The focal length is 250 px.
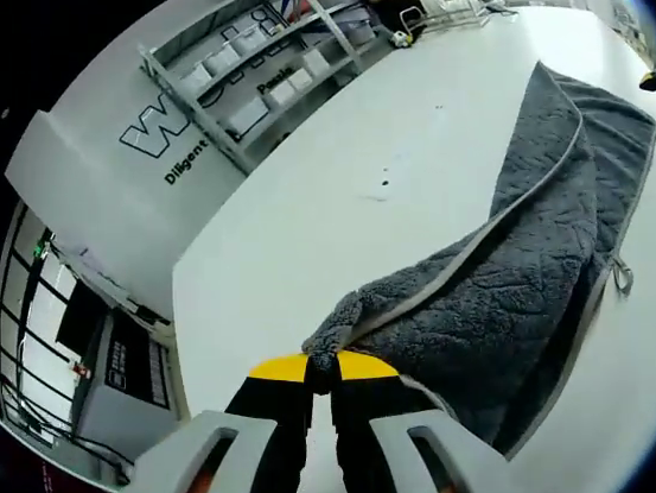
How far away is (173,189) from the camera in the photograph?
2028 millimetres

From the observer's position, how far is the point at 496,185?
226 millimetres

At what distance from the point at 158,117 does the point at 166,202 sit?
0.846m

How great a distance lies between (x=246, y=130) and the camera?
1982 mm

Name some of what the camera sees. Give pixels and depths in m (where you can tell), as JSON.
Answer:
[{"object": "dark grey towel", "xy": [529, 266]}, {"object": "white table", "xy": [328, 207], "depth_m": 0.415}]

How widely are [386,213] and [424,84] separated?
17.59 inches

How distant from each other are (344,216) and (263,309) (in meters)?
0.182

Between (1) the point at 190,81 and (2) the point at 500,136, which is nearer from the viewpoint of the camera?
(2) the point at 500,136

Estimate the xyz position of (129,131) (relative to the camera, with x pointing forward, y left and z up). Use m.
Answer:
(1.597, 1.820, 1.057)

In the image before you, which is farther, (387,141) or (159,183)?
(159,183)

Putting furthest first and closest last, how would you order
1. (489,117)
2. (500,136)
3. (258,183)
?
(258,183) → (489,117) → (500,136)

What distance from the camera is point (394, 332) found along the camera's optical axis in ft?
0.460

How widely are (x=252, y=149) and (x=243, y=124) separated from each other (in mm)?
310

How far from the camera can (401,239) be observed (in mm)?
286

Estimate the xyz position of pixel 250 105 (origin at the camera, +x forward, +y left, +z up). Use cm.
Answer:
(192.8, 68.5, 126.6)

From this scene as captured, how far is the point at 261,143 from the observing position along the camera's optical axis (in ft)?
7.431

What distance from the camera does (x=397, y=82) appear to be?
61.7 centimetres

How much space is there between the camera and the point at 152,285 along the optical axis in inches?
80.87
